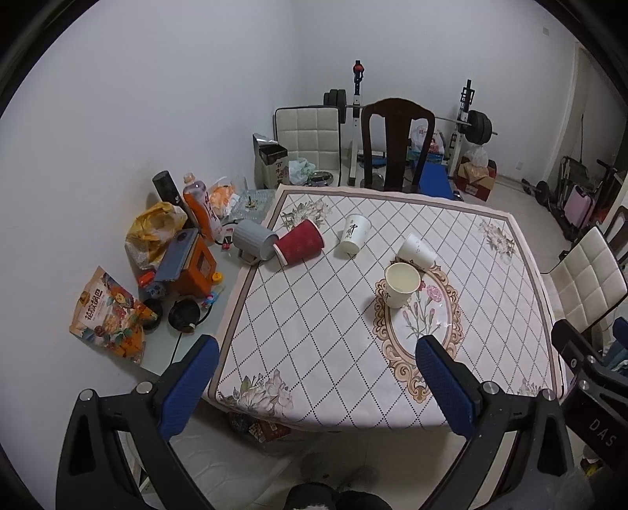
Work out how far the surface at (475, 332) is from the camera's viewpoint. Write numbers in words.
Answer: Forty-five centimetres
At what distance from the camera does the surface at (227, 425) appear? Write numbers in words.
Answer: Fifty-seven centimetres
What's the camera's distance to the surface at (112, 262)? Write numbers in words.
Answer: Forty-two centimetres
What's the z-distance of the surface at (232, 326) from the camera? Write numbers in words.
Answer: Fifty-one centimetres
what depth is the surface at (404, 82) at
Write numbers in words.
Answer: One hundred sixty-two centimetres
